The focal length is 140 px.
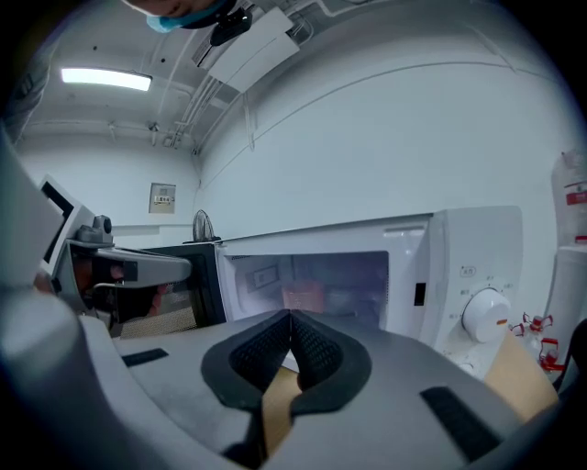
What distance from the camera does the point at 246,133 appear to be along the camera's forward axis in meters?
1.366

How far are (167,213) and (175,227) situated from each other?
274mm

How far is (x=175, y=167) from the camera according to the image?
1904 mm

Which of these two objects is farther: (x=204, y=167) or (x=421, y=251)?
(x=204, y=167)

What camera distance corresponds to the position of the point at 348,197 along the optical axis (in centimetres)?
79.2

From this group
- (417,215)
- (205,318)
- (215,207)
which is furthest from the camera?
(215,207)

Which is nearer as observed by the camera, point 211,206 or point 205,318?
point 205,318

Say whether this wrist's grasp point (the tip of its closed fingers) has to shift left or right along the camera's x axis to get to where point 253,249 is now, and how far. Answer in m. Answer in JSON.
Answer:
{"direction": "left", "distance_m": 0.054}

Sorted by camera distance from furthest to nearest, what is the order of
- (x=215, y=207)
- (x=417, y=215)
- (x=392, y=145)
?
1. (x=215, y=207)
2. (x=392, y=145)
3. (x=417, y=215)

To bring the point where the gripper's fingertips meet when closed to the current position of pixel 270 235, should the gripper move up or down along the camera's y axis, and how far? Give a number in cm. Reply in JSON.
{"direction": "up", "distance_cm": 5.5}

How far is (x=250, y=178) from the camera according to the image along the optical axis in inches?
52.05

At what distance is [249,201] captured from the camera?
1337 mm

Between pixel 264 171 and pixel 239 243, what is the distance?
1.175m

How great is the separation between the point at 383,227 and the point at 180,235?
2.789 metres

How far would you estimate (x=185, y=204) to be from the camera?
6.804 feet

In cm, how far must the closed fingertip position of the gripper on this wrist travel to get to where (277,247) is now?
8.5

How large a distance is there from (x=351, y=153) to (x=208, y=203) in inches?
82.40

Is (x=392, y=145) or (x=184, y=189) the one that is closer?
(x=392, y=145)

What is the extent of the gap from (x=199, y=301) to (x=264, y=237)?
20.0 cm

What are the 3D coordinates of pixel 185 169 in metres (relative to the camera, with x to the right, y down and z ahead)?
(-2.001, -1.263, 2.046)

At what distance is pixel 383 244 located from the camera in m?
0.116

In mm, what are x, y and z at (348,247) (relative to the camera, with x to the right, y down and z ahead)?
(55, 10, 134)

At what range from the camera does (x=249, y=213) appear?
1352mm

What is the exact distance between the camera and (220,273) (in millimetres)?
262

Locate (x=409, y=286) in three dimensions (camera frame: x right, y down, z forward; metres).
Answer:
(0.109, 0.047, 0.104)

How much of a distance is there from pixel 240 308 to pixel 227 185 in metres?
1.708

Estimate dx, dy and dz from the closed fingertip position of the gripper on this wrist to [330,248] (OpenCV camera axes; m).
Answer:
(0.046, -0.041, 0.037)
